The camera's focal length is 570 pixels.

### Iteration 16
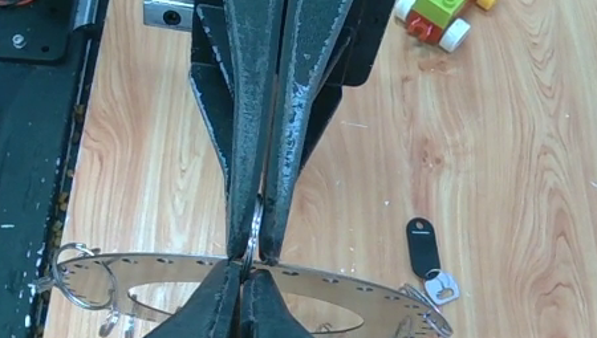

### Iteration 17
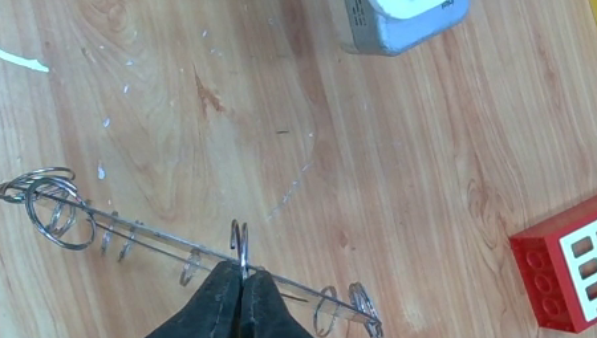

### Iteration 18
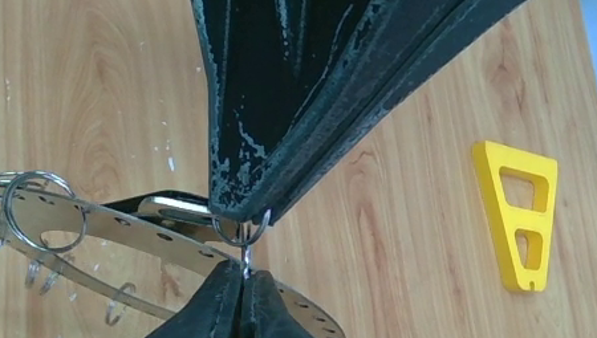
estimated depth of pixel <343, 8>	0.097 metres
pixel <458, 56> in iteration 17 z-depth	0.380 metres
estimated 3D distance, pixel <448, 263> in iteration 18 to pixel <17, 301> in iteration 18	0.318 metres
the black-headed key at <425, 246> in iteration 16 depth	0.423 metres
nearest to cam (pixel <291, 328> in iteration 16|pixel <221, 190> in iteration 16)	pixel <291, 328> in iteration 16
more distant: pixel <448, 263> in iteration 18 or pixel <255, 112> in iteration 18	pixel <448, 263> in iteration 18
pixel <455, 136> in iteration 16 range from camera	0.475 metres
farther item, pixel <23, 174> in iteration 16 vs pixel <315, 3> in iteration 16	pixel <23, 174> in iteration 16
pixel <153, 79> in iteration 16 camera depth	0.462 metres
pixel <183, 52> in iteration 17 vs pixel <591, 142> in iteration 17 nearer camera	pixel <183, 52> in iteration 17
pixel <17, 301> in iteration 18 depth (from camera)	0.289 metres
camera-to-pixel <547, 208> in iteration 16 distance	0.456 metres
